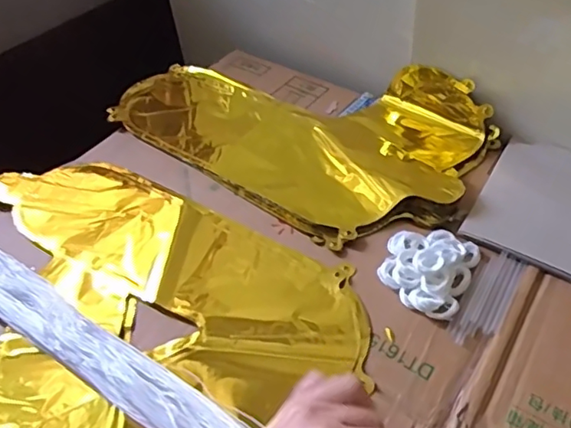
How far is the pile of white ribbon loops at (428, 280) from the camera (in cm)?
48.4
